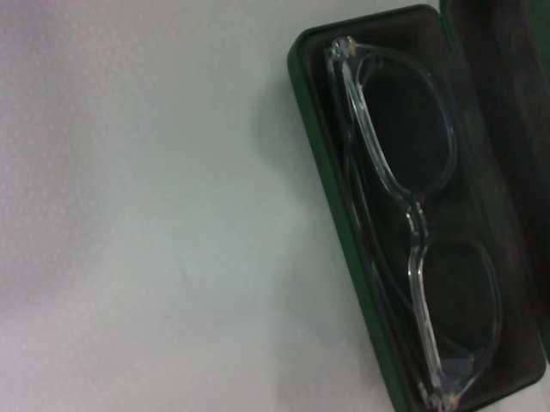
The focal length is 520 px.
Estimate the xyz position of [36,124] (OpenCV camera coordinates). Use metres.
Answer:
(-0.087, -0.030, 0.186)

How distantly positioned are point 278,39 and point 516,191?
11.4 cm

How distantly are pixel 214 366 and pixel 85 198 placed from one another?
0.078 meters

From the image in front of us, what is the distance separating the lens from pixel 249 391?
0.196 m

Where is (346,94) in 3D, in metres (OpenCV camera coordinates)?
(0.025, -0.043, 0.199)

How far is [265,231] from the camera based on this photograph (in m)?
0.203

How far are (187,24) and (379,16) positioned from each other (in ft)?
0.246

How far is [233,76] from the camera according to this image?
20.6cm

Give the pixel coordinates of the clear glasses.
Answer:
[413, 223]

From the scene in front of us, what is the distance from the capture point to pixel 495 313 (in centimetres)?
20.9

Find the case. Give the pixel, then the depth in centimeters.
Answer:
[331,196], 20.8 centimeters

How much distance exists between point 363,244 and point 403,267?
0.018 m

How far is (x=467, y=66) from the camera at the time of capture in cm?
20.8

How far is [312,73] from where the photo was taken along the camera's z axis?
0.200 meters

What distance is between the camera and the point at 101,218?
18.9cm

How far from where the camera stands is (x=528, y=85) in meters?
0.194
